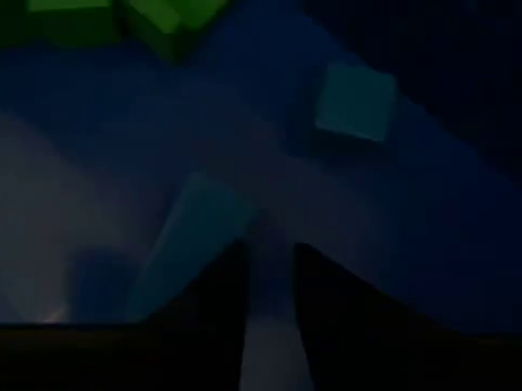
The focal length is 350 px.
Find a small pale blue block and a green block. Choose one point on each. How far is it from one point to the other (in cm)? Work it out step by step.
Small pale blue block: at (358, 92), depth: about 11.6 cm
Green block: at (77, 22), depth: about 11.5 cm
Offset across the image: about 9.5 cm
Depth offset = 11.6 - 11.5 = 0.1 cm
Total distance = sqrt(offset across the image^2 + depth offset^2) = sqrt(9.5^2 + 0.1^2) = 9.5 cm
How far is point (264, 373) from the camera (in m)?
0.13
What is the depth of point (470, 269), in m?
0.13
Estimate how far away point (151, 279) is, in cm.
11.6
